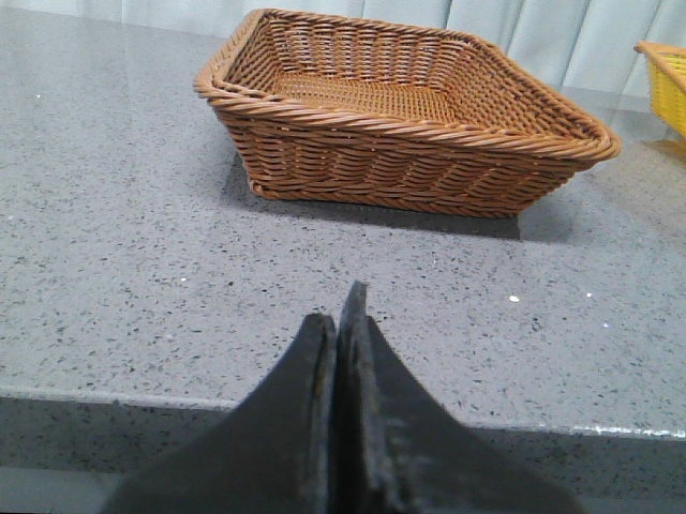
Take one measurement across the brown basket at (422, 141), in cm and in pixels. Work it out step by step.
True span ≈ 23.0 cm
Edges: (204, 98), (612, 132)
Span in pixels = √((612 − 204)² + (132 − 98)²) = 409 px
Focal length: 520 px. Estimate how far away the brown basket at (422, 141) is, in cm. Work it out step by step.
Distance = focal length × true span / span in pixels = 520 × 23.0 / 409 = 29.2 cm
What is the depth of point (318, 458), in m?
0.071
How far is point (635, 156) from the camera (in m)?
0.506
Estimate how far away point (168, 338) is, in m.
0.205
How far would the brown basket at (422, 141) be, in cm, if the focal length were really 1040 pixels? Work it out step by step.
Distance = focal length × true span / span in pixels = 1040 × 23.0 / 409 = 58.5 cm
